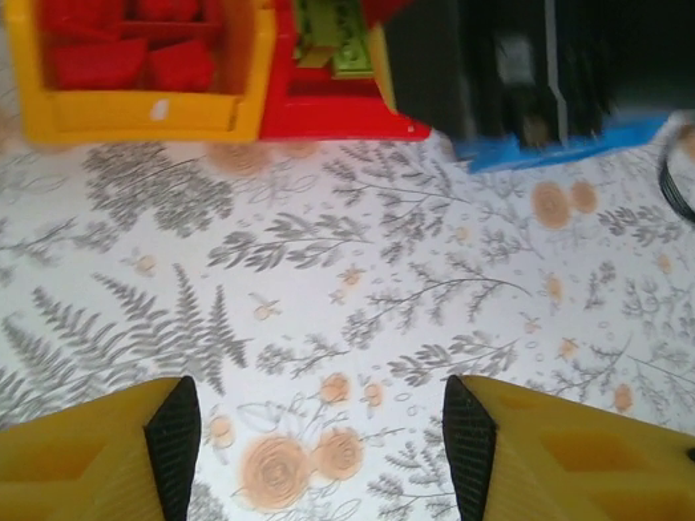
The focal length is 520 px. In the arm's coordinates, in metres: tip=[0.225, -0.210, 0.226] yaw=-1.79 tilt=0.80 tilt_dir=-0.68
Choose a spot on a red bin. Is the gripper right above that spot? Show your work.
Red bin: pixel (339, 120)
Spot straight below the gripper: (160, 362)
Gap right in the picture ~ 0.093 m
Gap up in the picture ~ 0.140 m
Picture right, in the arm's axes = (cos(yaw), sin(yaw)) = (cos(-1.79), sin(-1.79)) = (-0.217, -0.976)
Picture up, in the arm's axes = (-sin(yaw), cos(yaw)) = (0.976, -0.217)
Move = gap right * picture right + gap up * picture up = 0.093 * (-0.217, -0.976) + 0.140 * (0.976, -0.217) = (0.116, -0.121) m
Goal = tip + move = (0.225, -0.210) + (0.116, -0.121) = (0.341, -0.331) m
Distance to move = sqrt(0.116**2 + (-0.121)**2) = 0.168 m
Lined up (within 0.02 m)? 0.168 >= 0.02, so no
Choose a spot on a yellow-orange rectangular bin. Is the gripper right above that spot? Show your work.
Yellow-orange rectangular bin: pixel (136, 120)
Spot straight below the gripper: (160, 362)
Gap right in the picture ~ -0.023 m
Gap up in the picture ~ 0.123 m
Picture right, in the arm's axes = (cos(yaw), sin(yaw)) = (cos(-1.79), sin(-1.79)) = (-0.217, -0.976)
Picture up, in the arm's axes = (-sin(yaw), cos(yaw)) = (0.976, -0.217)
Move = gap right * picture right + gap up * picture up = -0.023 * (-0.217, -0.976) + 0.123 * (0.976, -0.217) = (0.125, -0.004) m
Goal = tip + move = (0.225, -0.210) + (0.125, -0.004) = (0.350, -0.214) m
Distance to move = sqrt(0.125**2 + (-0.004)**2) = 0.125 m
Lined up (within 0.02 m)? 0.125 >= 0.02, so no
